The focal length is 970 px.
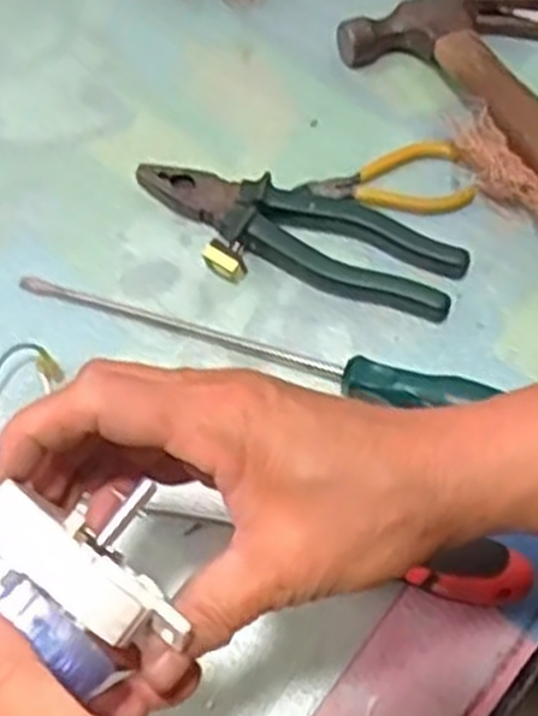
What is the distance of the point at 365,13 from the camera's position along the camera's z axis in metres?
0.633

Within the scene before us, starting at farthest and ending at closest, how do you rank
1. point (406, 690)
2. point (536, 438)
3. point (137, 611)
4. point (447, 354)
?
point (447, 354)
point (406, 690)
point (536, 438)
point (137, 611)

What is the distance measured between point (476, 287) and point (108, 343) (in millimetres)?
210

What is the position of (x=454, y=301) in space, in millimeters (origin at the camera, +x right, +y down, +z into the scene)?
(104, -32, 554)

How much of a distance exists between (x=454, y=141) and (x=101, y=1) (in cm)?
25.2

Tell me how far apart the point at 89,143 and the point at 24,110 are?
5.0cm

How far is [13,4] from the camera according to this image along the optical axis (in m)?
0.637

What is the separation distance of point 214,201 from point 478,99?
0.543 feet

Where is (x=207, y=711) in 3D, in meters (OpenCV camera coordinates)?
(-0.030, 0.171, 0.467)

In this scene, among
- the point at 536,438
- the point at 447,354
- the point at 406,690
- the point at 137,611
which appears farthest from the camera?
the point at 447,354

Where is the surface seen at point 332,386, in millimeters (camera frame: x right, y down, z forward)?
(34, 16, 527)

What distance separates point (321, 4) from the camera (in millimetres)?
640

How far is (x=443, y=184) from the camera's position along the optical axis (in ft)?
1.912

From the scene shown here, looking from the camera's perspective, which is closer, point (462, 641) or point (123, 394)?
point (123, 394)

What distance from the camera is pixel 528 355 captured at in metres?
0.539

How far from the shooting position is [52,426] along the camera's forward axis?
0.932 feet

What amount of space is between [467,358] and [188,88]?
0.246 metres

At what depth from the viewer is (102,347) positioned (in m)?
0.543

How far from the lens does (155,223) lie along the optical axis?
57.2cm

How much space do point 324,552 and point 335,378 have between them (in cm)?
24.2

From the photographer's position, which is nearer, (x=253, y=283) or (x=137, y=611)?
(x=137, y=611)

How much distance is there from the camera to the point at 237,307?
55.0 cm

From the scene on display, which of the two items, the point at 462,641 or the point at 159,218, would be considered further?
the point at 159,218
